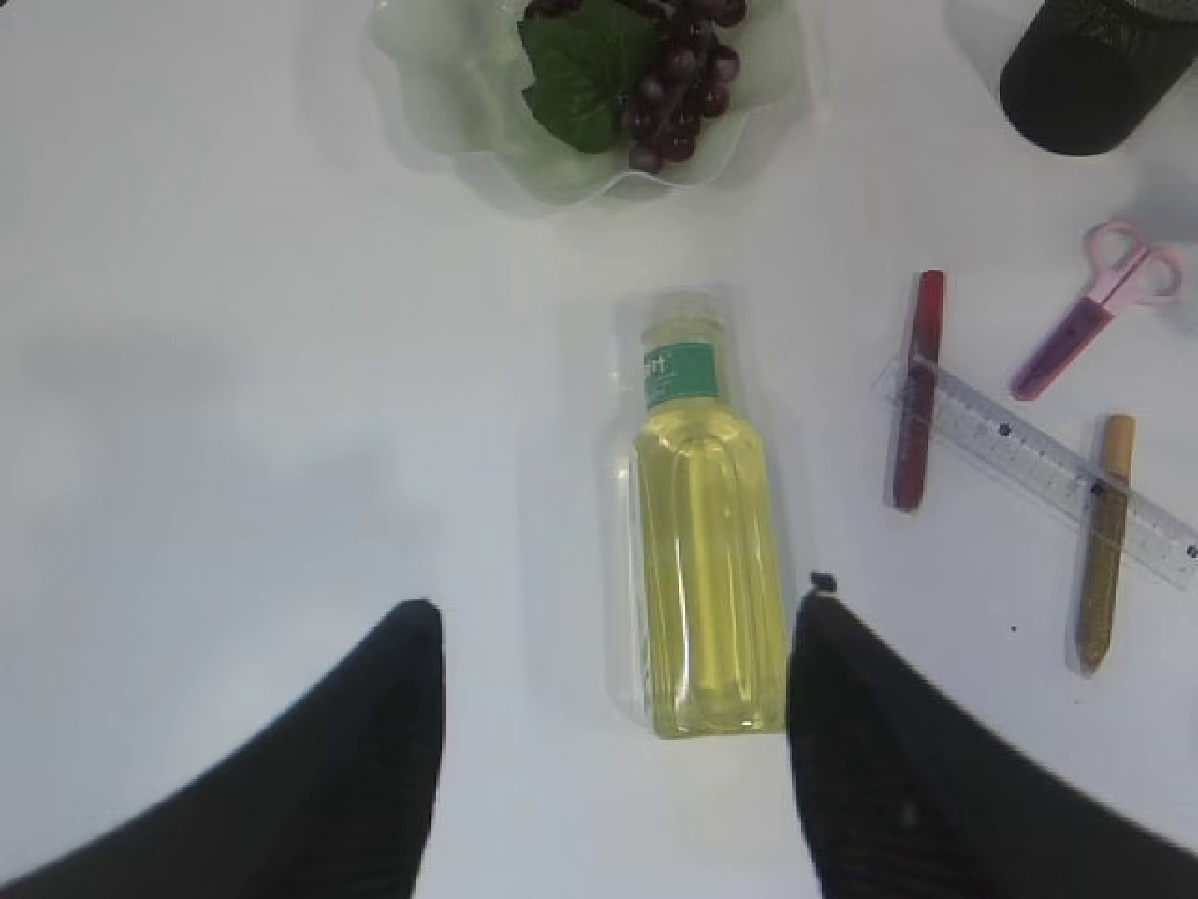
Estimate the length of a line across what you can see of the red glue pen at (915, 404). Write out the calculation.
True size ≈ 13.0 cm
Opposite edges: (904, 510), (930, 270)
Apparent size = √((930 - 904)² + (510 - 270)²) = 241 px
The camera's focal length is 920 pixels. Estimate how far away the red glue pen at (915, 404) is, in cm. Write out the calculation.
Depth = focal length · true size / apparent size = 920 · 13.0 / 241 = 49.6 cm
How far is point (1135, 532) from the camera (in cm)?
44.8
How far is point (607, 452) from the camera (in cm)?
46.3
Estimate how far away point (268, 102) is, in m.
0.529
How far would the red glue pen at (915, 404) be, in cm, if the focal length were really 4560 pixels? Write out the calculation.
Depth = focal length · true size / apparent size = 4560 · 13.0 / 241 = 246.0 cm
